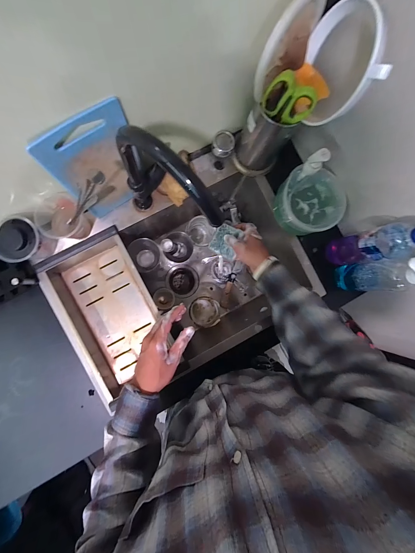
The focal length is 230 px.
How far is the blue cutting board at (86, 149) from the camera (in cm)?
44.6
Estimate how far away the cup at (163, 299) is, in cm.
76.1
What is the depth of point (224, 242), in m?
0.575
